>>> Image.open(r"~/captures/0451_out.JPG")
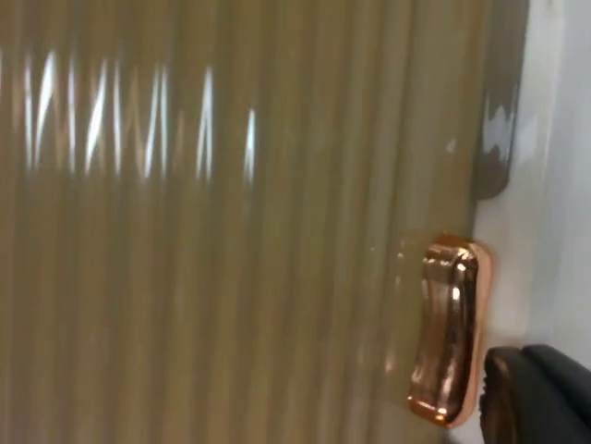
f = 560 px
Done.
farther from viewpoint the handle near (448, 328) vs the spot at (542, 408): the handle near (448, 328)
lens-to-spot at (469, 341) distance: 13.0 cm
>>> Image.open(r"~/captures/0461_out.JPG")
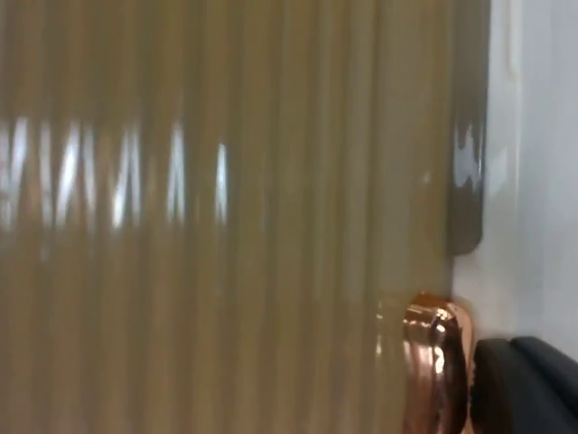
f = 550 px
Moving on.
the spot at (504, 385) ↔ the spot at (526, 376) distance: 0.5 cm
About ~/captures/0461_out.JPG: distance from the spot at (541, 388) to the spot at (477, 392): 2.4 cm
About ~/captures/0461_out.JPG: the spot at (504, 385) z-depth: 9.7 cm
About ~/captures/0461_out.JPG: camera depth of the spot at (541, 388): 9.4 cm
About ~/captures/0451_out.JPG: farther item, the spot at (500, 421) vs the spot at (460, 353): the spot at (460, 353)
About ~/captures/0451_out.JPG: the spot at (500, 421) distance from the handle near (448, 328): 2.8 cm
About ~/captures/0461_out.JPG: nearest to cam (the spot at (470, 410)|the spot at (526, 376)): the spot at (526, 376)
